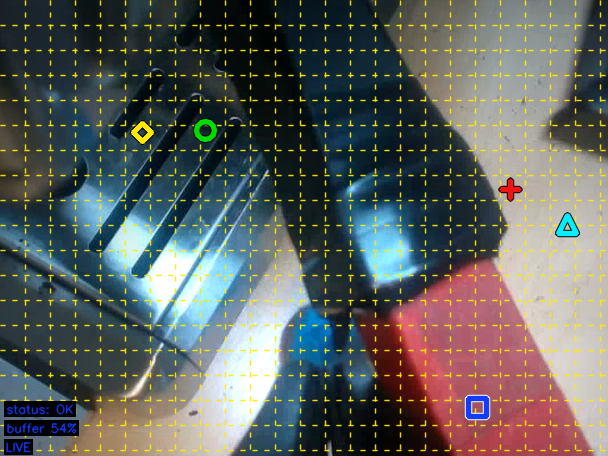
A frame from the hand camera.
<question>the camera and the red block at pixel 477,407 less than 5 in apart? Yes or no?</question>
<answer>yes</answer>
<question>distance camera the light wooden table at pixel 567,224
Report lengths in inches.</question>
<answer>about 12.7 in</answer>
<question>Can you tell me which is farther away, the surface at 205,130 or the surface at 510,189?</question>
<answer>the surface at 510,189</answer>
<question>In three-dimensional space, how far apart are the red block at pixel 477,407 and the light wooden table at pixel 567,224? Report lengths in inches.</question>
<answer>about 10.2 in</answer>
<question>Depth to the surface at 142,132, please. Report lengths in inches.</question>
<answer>about 9.5 in</answer>
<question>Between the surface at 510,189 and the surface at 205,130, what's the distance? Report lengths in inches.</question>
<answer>about 5.9 in</answer>
